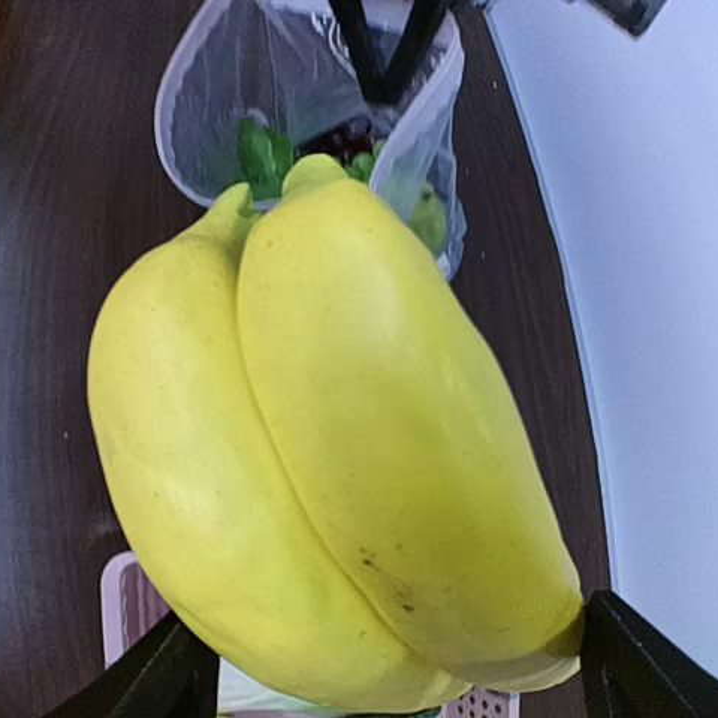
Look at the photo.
Operator: Can I get the width of the banana at pixel (x=388, y=410)?
[1] 2.0 in [2] 1.3 in
Robot: 2
Operator: please estimate depth for the banana at pixel (x=388, y=410)
[1] 2.5 in [2] 5.3 in
Robot: 1
